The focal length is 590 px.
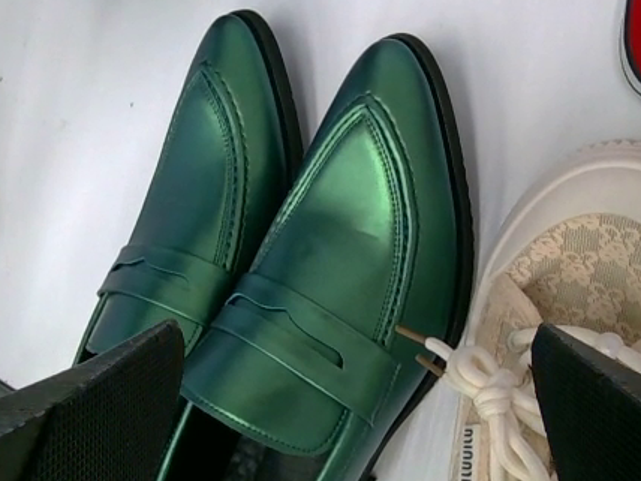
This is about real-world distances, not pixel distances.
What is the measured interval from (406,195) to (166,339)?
0.150m

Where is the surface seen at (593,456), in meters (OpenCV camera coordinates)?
(0.050, 0.039, 0.101)

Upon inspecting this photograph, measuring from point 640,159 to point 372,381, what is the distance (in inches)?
5.45

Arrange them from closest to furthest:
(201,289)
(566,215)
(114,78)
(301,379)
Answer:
(566,215)
(301,379)
(201,289)
(114,78)

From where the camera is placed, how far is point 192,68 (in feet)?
1.065

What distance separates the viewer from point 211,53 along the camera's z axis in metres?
0.316

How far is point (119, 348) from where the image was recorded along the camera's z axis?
123mm

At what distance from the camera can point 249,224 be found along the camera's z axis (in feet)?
0.992

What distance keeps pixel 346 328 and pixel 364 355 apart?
14 millimetres

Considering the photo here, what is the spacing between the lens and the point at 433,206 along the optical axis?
0.863 feet

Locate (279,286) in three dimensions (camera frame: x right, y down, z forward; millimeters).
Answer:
(-18, 21, 263)

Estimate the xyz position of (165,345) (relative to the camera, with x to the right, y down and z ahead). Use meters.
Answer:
(-0.035, 0.024, 0.134)

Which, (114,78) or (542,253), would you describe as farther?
(114,78)

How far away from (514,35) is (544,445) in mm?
191

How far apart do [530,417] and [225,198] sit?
0.180 metres

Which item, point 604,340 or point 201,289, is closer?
point 604,340

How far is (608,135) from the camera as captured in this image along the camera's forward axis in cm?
25.5

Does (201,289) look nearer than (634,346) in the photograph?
No

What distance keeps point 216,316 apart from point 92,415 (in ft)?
0.620

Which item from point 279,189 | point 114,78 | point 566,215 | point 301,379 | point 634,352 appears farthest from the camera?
point 114,78

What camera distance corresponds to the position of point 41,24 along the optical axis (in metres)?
0.479

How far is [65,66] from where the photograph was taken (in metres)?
0.461

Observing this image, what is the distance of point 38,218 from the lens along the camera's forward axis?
0.475 meters
